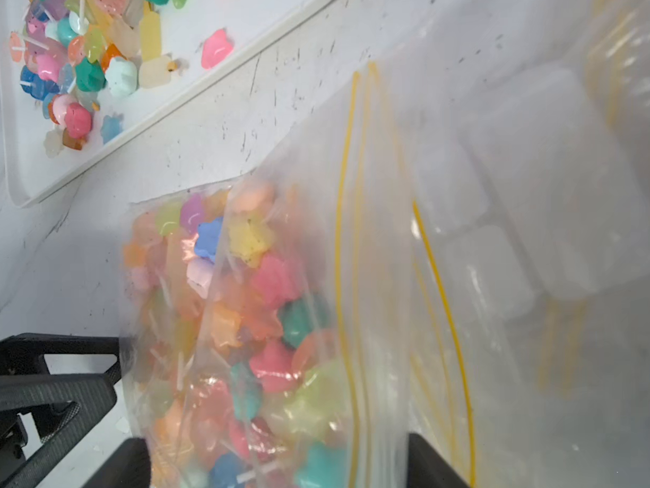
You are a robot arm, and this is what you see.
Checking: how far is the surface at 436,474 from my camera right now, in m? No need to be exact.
0.08

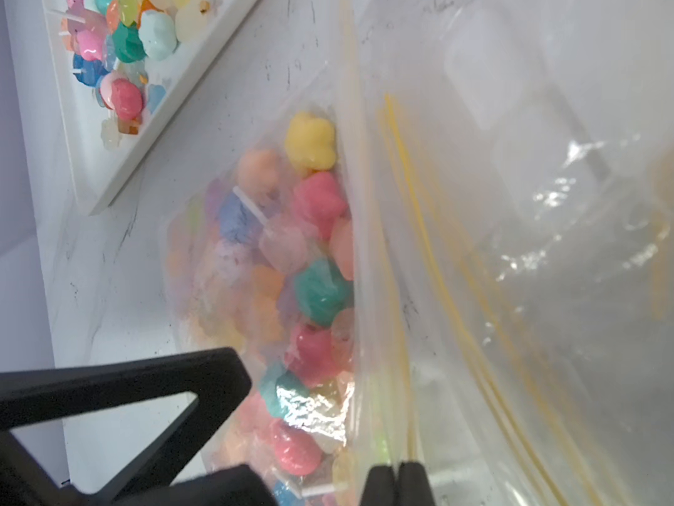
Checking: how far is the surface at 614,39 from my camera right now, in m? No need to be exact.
0.09

